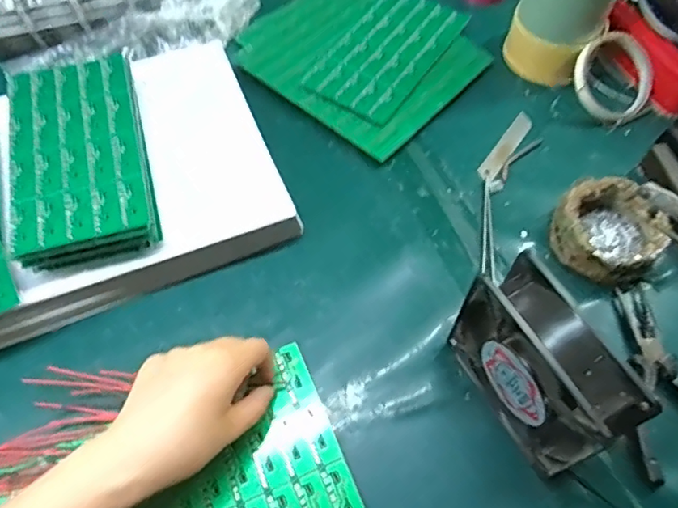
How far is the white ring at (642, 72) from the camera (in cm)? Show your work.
Opposite edges: (615, 31), (615, 126)
Physical span: about 9.6 cm
Apparent span = 126 - 31 = 95 px
Focal length: about 550 px
Depth = focal length * physical span / apparent span = 550 * 9.6 / 95 = 55.6 cm
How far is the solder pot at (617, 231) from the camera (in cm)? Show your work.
Opposite edges: (549, 231), (672, 231)
Physical span: about 10.6 cm
Apparent span = 672 - 549 = 123 px
Depth = focal length * physical span / apparent span = 550 * 10.6 / 123 = 47.4 cm
